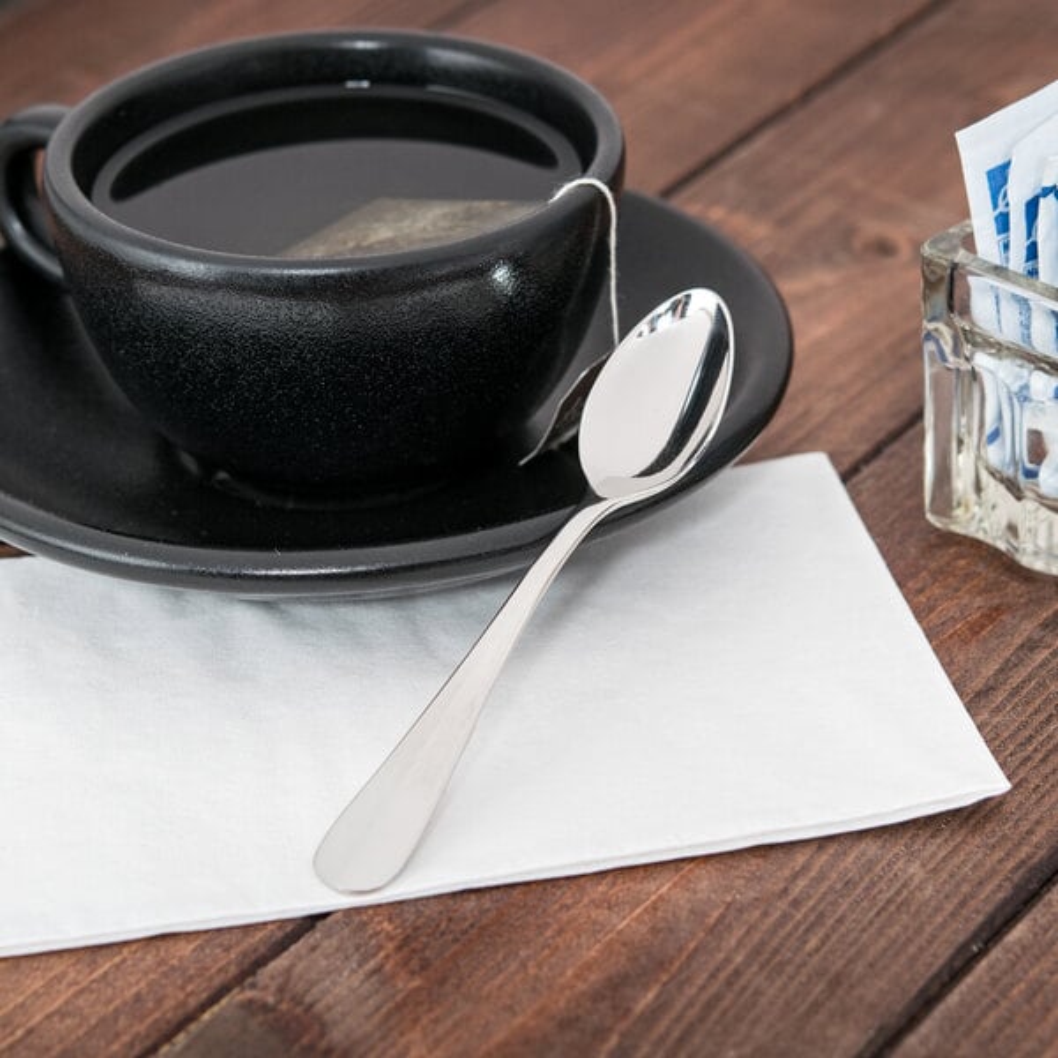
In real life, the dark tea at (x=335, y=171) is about 9.0 centimeters long.
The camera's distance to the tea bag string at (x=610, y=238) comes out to 48.7 centimeters.
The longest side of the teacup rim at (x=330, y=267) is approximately 10.1 centimeters.
